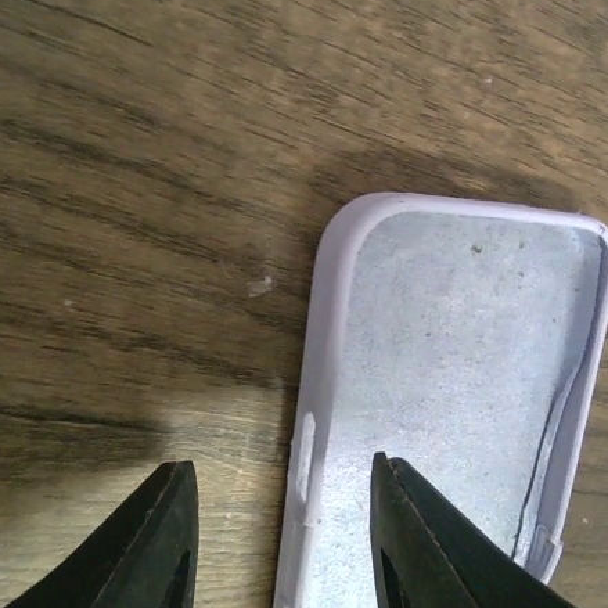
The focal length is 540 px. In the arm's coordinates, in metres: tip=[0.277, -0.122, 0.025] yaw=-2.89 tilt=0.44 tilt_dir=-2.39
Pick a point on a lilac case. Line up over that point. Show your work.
Lilac case: pixel (459, 320)
Where the gripper would land: (249, 443)
Error right in the image ≈ 0.049 m
Error up in the image ≈ 0.022 m
Image right, in the arm's axes = (cos(yaw), sin(yaw)) = (cos(-2.89), sin(-2.89)) = (-0.969, -0.249)
Image up, in the arm's axes = (-sin(yaw), cos(yaw)) = (0.249, -0.969)
Move = error right × image right + error up × image up = 0.049 × (-0.969, -0.249) + 0.022 × (0.249, -0.969) = (-0.042, -0.034) m
Target = tip + move = (0.277, -0.122) + (-0.042, -0.034) = (0.235, -0.156) m
Distance to move = √((-0.042)² + (-0.034)²) = 0.054 m
Lined up to begin with (within 0.02 m)? 0.054 ≥ 0.02, so no
